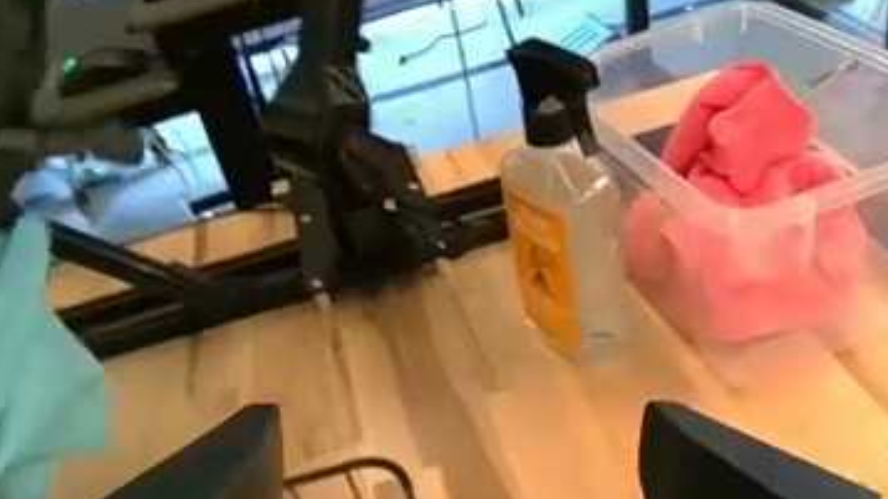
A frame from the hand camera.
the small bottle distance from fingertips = 40.6 centimeters.
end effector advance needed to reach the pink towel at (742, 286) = 37.4 centimeters.
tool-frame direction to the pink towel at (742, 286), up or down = Down.
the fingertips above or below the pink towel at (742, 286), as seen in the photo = Below.
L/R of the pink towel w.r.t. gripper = Right.
